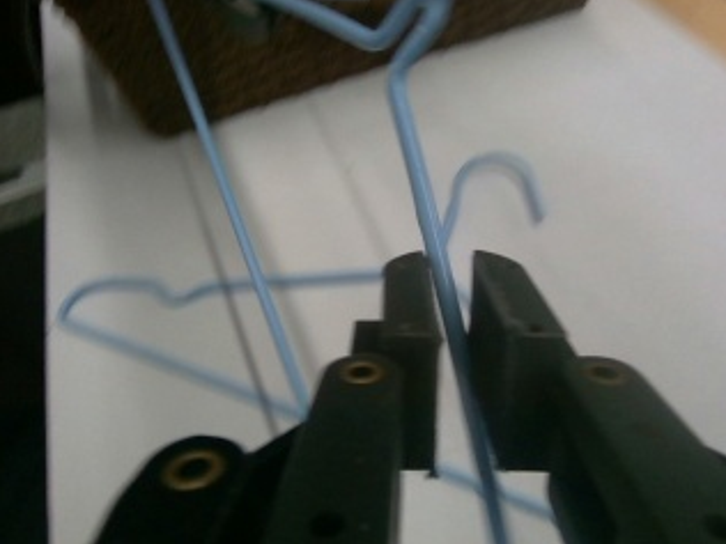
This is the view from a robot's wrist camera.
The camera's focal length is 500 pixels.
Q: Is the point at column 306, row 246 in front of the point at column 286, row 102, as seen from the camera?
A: yes
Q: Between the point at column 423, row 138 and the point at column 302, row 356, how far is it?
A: ~176 mm
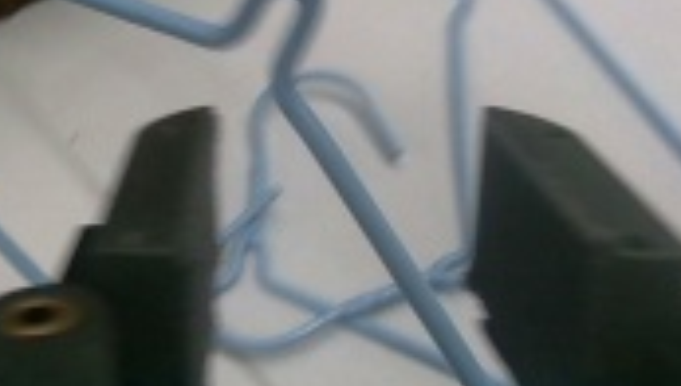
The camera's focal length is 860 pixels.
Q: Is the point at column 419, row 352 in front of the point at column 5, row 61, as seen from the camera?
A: yes
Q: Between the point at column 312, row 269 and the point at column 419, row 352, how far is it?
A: ~48 mm
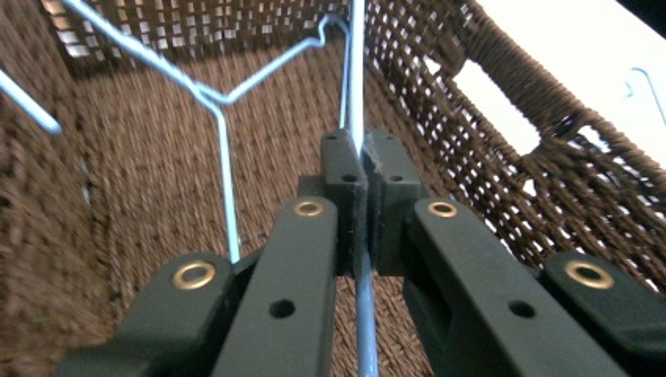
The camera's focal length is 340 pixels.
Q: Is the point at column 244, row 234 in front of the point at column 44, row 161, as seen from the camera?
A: no
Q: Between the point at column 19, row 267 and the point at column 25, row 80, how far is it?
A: ~102 mm
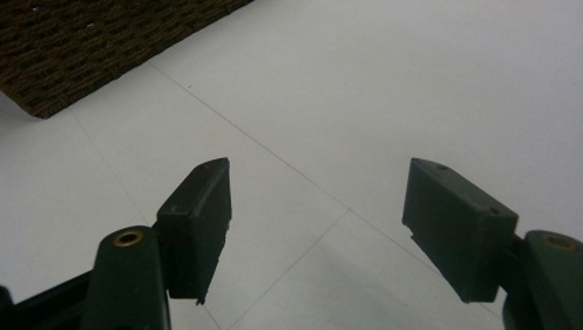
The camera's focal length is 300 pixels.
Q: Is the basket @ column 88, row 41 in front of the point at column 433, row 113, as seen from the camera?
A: no
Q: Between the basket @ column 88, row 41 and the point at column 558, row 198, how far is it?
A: ~382 mm
